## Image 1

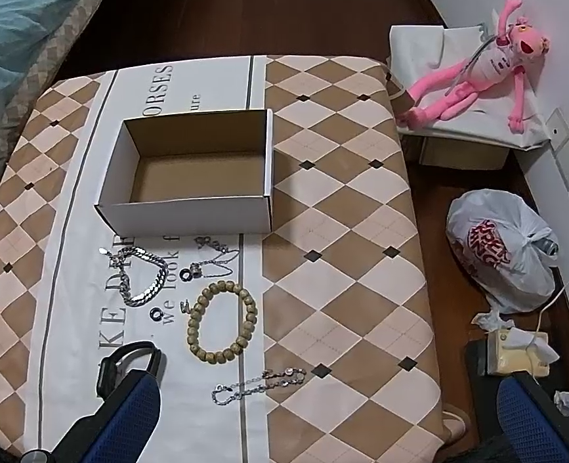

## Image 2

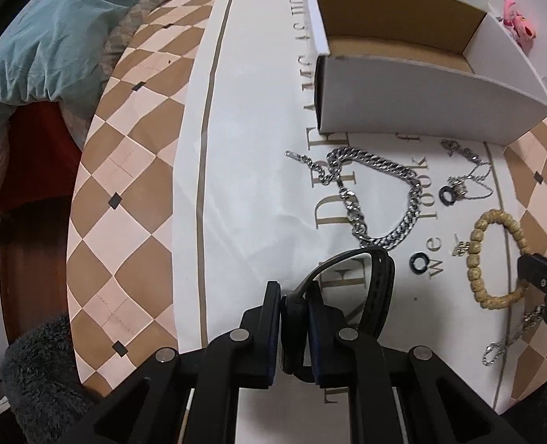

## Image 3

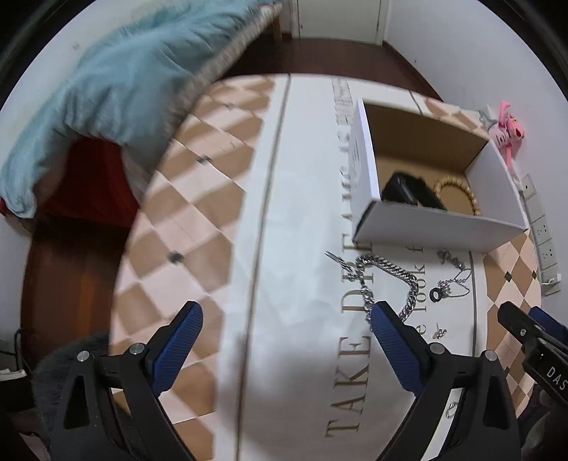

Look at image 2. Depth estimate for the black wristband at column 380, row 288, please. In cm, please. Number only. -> 11.0
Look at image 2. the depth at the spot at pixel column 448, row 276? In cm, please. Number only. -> 12.4
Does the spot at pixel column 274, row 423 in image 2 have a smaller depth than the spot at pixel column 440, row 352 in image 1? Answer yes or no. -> Yes.
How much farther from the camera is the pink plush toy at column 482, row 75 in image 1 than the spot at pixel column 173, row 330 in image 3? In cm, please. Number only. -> 76.6
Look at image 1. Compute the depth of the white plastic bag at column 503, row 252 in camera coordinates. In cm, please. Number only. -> 70.1
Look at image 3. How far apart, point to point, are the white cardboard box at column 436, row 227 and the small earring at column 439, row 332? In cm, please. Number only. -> 9.9
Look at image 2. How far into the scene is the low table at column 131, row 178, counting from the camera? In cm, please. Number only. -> 16.9
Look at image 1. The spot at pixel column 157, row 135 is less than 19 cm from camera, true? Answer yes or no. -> No.
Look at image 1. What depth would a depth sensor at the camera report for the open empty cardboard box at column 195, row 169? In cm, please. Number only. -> 48.1
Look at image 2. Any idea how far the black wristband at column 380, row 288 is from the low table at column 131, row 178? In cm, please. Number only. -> 19.1
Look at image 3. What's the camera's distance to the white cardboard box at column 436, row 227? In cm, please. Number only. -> 13.8
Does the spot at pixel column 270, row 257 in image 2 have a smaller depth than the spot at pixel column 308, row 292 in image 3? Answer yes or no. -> Yes.
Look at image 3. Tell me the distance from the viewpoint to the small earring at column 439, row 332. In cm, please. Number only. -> 14.9
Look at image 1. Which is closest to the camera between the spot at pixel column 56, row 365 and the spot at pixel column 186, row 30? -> spot at pixel column 56, row 365
